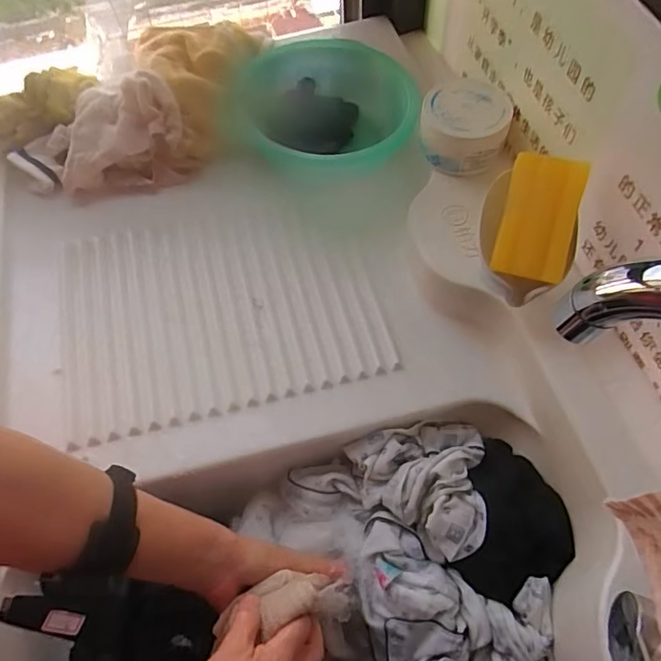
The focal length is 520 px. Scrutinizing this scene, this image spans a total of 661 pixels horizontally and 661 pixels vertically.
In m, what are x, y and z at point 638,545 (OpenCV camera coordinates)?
(0.176, 0.123, 0.295)

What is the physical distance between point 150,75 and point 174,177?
12.8 centimetres

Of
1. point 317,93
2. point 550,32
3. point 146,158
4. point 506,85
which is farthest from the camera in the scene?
point 317,93

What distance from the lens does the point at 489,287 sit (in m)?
0.52

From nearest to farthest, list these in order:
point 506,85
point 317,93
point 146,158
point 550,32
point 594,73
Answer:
1. point 594,73
2. point 550,32
3. point 506,85
4. point 146,158
5. point 317,93

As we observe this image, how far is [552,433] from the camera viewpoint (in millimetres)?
494

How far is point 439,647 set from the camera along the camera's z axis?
18.08 inches

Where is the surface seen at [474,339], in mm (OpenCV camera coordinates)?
(147, 10, 530)

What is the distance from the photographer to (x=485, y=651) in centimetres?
47.7

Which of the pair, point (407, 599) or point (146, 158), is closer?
point (407, 599)

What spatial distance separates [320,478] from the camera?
52.2 cm

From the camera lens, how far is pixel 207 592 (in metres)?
0.43

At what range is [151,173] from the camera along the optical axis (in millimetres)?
644

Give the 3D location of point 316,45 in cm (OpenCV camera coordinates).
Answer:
(-1.9, -38.5, 69.7)

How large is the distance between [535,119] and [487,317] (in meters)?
0.21

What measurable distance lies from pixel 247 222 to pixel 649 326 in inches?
17.19

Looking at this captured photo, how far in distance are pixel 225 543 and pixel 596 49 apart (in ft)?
1.66

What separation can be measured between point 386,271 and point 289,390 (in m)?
0.17

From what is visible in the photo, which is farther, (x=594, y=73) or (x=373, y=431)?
(x=373, y=431)

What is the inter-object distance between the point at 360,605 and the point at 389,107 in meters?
0.59

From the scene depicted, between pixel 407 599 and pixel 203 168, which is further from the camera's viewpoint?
pixel 203 168

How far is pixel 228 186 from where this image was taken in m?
0.66

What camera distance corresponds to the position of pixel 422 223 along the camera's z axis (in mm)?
576
